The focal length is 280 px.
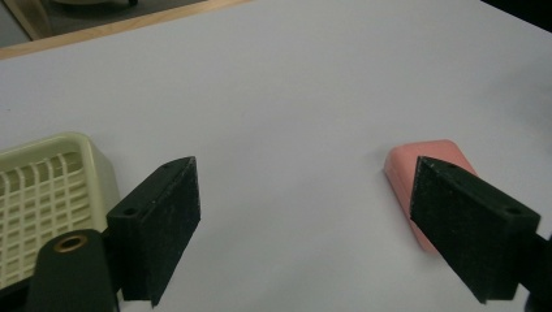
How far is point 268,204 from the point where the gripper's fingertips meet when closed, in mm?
98

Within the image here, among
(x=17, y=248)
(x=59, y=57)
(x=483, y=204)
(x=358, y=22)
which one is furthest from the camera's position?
(x=358, y=22)

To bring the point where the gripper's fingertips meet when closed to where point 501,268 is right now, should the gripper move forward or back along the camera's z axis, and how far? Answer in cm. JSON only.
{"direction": "back", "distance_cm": 4.8}

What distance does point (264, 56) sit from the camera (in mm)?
313

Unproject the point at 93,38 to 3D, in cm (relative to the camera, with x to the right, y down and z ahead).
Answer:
(-22.9, -14.8, 35.0)

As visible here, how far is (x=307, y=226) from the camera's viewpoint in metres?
0.197

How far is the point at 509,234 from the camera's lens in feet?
0.205

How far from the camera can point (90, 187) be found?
175 mm

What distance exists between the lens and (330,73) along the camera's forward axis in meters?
0.298

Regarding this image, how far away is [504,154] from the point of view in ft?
0.788

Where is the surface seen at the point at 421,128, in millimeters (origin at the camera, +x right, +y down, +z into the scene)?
(132, -26, 255)

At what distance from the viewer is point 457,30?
1.179ft

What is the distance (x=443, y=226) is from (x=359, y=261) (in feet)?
0.366

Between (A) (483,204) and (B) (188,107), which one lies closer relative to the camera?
(A) (483,204)

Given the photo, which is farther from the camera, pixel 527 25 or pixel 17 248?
pixel 527 25

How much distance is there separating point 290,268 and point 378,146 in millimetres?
128

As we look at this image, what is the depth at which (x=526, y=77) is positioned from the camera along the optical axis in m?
0.304

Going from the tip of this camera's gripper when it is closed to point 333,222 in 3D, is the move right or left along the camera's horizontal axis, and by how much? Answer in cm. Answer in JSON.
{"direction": "right", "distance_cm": 3.1}

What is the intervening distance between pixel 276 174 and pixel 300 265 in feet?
0.233

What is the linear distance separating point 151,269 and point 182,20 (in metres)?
0.361

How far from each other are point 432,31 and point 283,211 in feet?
1.033

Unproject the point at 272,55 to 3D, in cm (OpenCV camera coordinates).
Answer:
(-0.4, -11.3, 31.5)

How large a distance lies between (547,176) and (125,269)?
0.302 meters

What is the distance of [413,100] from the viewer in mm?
277

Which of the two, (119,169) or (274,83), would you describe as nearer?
(119,169)

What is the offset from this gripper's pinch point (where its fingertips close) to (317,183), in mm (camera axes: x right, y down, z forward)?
(22, 14, 105)

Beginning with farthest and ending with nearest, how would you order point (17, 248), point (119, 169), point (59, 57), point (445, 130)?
point (59, 57) > point (445, 130) > point (119, 169) > point (17, 248)
